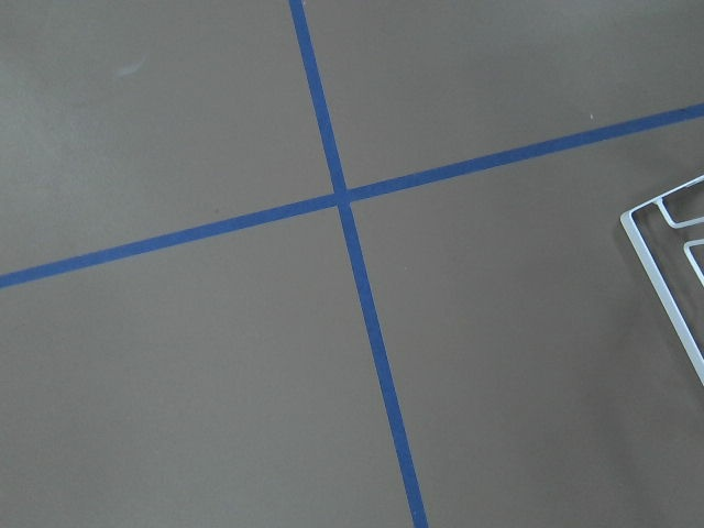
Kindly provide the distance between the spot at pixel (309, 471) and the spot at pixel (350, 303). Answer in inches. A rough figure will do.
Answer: ~5 in
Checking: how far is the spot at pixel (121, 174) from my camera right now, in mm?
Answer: ~407 mm
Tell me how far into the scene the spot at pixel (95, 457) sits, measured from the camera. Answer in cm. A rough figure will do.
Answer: ~39 cm
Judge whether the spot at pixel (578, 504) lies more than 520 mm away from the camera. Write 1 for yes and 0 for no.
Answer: 0
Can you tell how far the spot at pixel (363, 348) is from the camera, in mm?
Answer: ~385 mm
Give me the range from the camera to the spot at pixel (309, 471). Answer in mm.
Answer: ~380 mm
